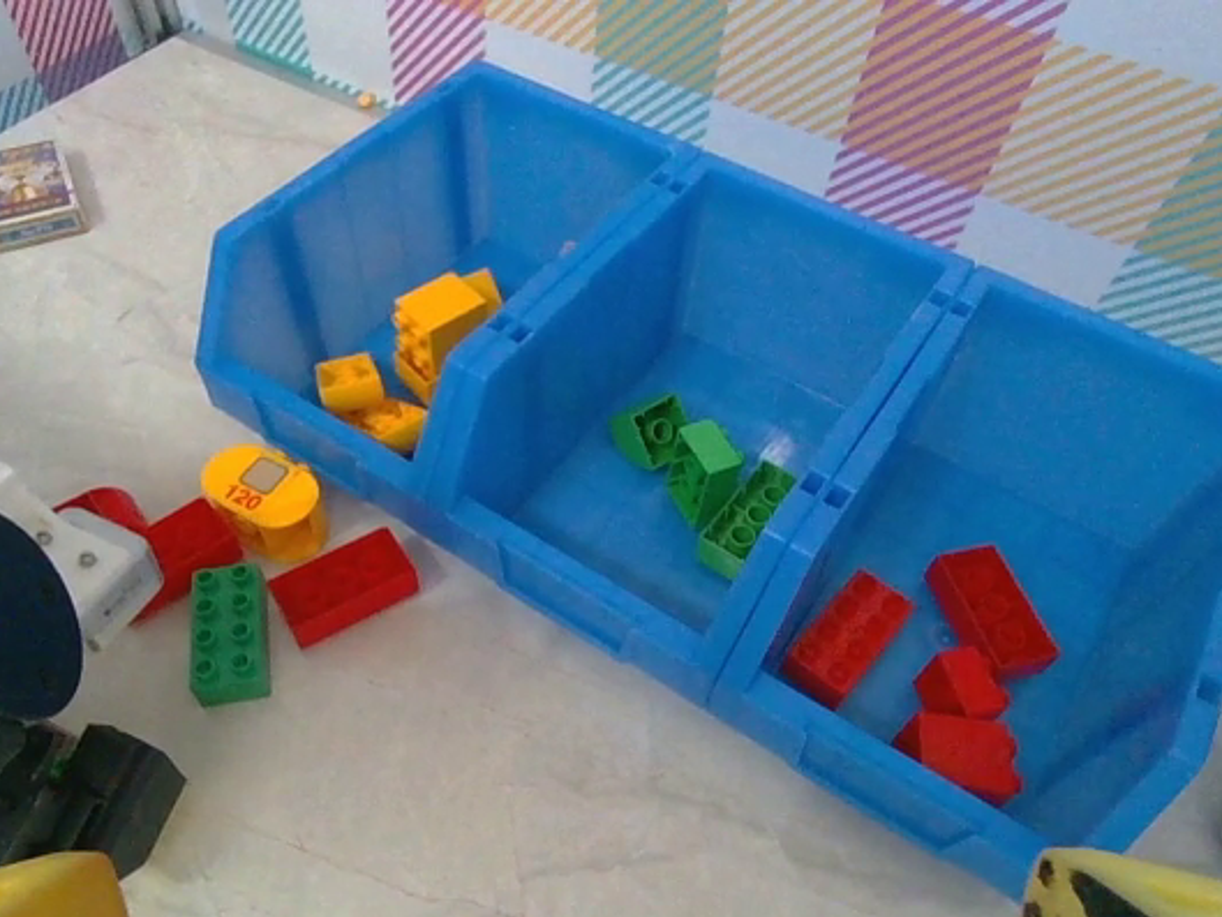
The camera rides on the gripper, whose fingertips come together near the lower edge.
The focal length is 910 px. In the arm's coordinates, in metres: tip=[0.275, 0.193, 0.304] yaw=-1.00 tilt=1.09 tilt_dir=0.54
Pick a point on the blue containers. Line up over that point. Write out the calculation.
Blue containers: pixel (617, 624)
Spot straight below the gripper: below the image
Gap right in the image ~ 0.035 m
Gap up in the image ~ 0.178 m
Image right, in the arm's axes = (cos(yaw), sin(yaw)) = (cos(-1.00), sin(-1.00)) = (0.540, -0.841)
Image up, in the arm's axes = (-sin(yaw), cos(yaw)) = (0.841, 0.540)
Move = gap right * image right + gap up * image up = 0.035 * (0.540, -0.841) + 0.178 * (0.841, 0.540) = (0.169, 0.067) m
New position = tip + move = (0.275, 0.193) + (0.169, 0.067) = (0.444, 0.260) m
Length of the move = sqrt(0.169**2 + 0.067**2) = 0.182 m
Already lined up (within 0.02 m)? 0.182 >= 0.02, so no
